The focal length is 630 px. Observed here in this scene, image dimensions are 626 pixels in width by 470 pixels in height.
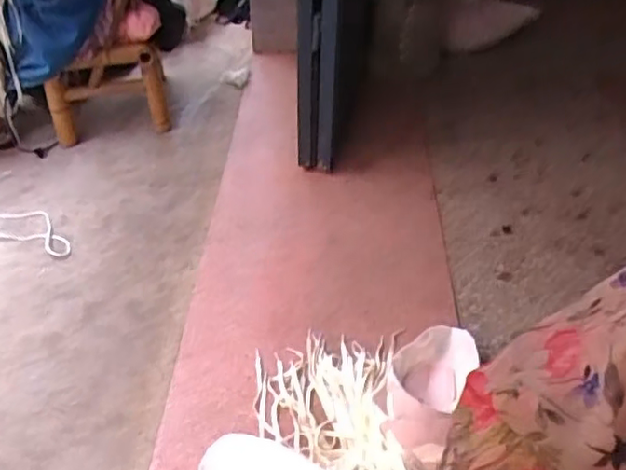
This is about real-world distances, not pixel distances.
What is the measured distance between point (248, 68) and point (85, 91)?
1.649ft

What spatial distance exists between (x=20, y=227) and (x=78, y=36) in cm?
48.3

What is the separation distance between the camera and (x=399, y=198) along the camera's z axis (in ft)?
4.908

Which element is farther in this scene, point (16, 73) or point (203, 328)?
point (16, 73)

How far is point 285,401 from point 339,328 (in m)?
0.193

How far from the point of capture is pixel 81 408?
1072 mm

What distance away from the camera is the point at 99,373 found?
113.1cm

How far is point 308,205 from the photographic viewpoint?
145.8 centimetres

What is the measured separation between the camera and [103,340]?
1187 mm

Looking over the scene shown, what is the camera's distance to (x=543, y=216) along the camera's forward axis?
4.818ft

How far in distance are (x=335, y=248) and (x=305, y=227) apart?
3.58 inches

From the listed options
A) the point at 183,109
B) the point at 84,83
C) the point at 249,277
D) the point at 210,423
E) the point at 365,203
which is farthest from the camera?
the point at 183,109

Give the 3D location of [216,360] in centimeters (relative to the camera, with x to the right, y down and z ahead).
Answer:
(-17.1, 22.1, 110.6)

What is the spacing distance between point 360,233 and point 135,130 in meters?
0.755

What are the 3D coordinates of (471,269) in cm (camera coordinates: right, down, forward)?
(33.1, 7.3, 132.4)

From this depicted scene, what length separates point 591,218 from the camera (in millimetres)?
1465

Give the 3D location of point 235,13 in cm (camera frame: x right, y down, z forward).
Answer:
(-34.8, -98.7, 279.6)

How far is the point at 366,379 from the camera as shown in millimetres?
1062

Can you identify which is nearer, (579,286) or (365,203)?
(579,286)

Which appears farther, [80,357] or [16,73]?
[16,73]

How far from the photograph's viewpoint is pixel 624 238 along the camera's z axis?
4.656 feet

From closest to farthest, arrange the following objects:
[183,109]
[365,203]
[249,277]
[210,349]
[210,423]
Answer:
[210,423] → [210,349] → [249,277] → [365,203] → [183,109]

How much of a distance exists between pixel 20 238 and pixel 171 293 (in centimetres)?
42.7
